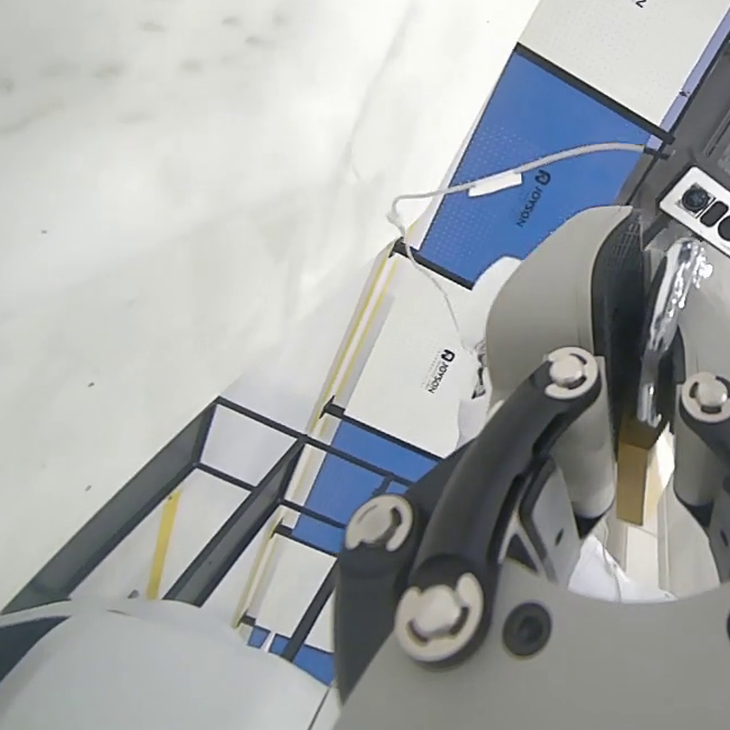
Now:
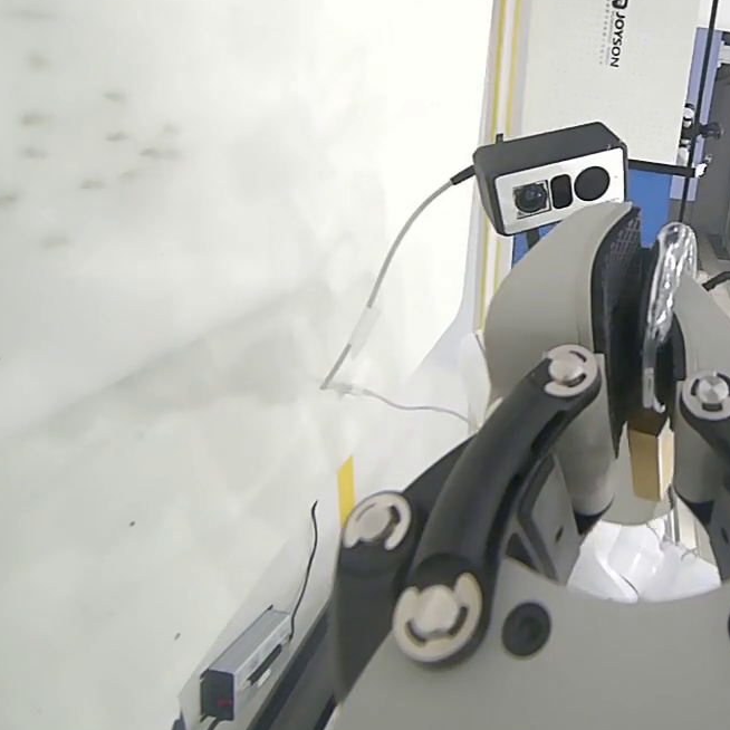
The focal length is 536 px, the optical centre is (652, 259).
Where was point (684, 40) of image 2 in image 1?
[716, 8]
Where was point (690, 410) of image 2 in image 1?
on the gripper
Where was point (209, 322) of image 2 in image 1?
[232, 209]
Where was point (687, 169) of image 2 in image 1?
[667, 134]
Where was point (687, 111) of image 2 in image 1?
[688, 77]
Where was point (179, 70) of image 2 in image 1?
out of view
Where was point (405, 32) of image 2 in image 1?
out of view
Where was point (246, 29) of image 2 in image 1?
out of view
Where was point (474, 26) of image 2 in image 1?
out of view
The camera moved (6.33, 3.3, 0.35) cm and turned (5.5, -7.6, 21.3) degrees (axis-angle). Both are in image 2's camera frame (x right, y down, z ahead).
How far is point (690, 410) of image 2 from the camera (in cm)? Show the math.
In image 1: it moves with the camera, so can't triangulate
Depth by eye ≈ 8.7 cm
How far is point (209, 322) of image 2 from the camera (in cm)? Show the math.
In image 1: (232, 209)
Lens distortion: too large to triangulate
Depth by eye ≈ 23.8 cm
